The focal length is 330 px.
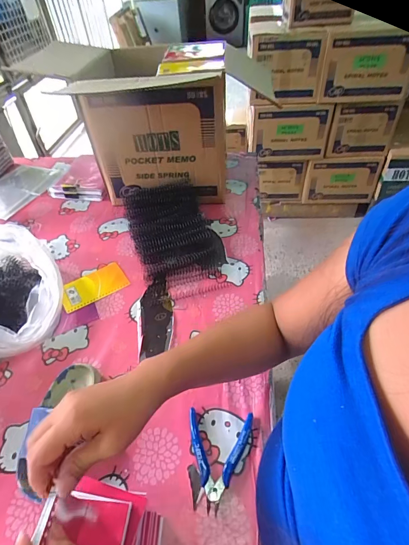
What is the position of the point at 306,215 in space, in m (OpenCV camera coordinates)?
(0.679, -0.379, 2.177)

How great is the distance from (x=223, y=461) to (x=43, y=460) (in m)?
0.247

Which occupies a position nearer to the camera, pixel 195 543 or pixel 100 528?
pixel 100 528

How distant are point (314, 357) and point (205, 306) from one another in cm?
36.9

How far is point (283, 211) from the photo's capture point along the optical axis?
215.9cm

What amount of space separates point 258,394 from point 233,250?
32.4 centimetres

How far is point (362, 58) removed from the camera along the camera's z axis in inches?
60.34

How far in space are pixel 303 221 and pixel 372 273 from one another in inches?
80.16

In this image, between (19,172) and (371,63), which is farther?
(371,63)

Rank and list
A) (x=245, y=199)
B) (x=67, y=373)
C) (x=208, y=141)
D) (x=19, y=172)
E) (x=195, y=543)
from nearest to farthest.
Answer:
(x=195, y=543)
(x=67, y=373)
(x=208, y=141)
(x=245, y=199)
(x=19, y=172)

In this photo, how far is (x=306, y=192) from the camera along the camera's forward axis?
2.027 m

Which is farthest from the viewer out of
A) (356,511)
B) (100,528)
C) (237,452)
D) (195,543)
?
(237,452)

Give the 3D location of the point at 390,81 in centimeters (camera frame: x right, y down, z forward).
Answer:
(94.4, -97.0, 165.7)

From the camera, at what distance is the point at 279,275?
180.3 centimetres

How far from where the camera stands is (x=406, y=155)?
5.863ft

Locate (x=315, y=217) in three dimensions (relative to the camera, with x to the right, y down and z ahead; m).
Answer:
(0.740, -0.369, 2.170)

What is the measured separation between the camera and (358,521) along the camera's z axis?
17.8cm

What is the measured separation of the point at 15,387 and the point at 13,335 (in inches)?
3.27

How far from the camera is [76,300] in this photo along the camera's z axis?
0.636 meters

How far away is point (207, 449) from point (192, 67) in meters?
0.665

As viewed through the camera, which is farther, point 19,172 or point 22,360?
point 19,172

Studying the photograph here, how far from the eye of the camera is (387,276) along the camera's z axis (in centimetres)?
21.9

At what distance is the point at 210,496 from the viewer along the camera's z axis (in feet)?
1.307
